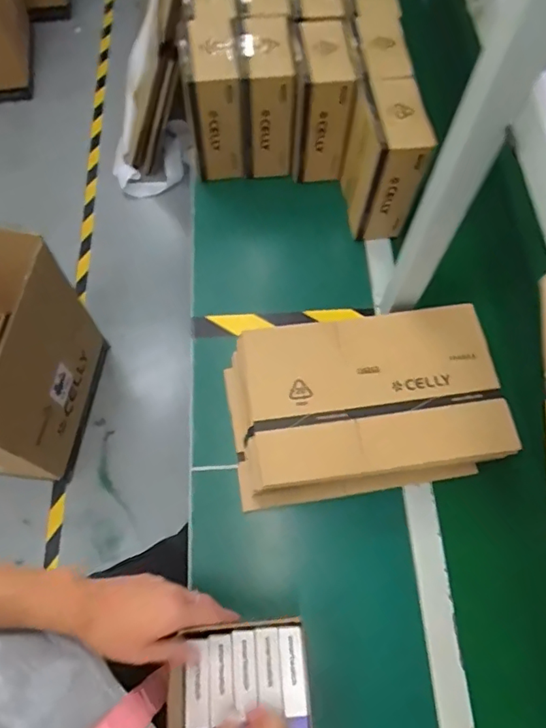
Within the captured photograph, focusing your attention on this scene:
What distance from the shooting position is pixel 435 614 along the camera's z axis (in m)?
0.68

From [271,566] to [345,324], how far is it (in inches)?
16.86

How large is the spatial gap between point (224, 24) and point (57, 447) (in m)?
1.08

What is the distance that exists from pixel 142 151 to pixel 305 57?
4.449ft

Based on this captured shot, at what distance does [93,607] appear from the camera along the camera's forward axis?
1.478 feet

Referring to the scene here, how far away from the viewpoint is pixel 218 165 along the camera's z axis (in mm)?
958

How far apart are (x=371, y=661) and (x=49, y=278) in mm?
1151

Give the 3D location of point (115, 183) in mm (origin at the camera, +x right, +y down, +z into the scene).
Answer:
(-626, -717, 2061)

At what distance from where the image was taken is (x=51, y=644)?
454mm

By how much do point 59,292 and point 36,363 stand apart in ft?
0.68

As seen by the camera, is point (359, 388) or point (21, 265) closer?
point (359, 388)

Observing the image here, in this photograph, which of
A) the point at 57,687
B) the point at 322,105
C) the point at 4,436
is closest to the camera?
the point at 57,687

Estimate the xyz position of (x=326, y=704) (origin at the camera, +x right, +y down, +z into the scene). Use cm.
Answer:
(7.9, 50.5, 76.4)

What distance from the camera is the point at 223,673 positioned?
0.57 meters

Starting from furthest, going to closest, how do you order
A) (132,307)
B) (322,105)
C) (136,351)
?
(132,307) > (136,351) > (322,105)

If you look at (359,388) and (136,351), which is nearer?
(359,388)

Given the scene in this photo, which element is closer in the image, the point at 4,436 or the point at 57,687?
the point at 57,687

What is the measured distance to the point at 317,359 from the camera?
0.70m

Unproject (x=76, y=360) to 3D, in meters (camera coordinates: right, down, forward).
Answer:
(-0.565, -0.010, 1.486)

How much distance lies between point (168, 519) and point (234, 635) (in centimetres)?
90.7

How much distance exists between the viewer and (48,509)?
148.1cm

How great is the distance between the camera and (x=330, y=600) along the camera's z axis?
0.83 meters

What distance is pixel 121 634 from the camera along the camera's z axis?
461mm
